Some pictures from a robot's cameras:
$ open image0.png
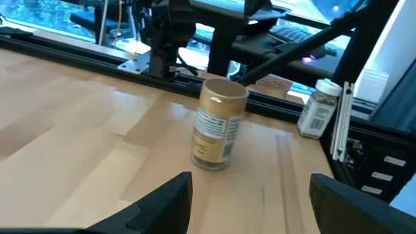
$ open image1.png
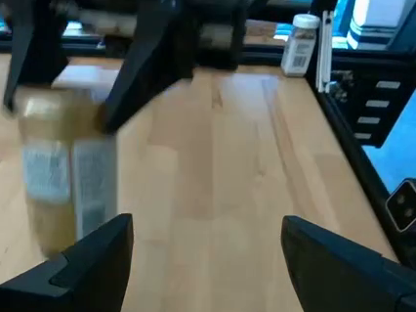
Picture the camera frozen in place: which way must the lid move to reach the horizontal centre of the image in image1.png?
right
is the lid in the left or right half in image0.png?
right
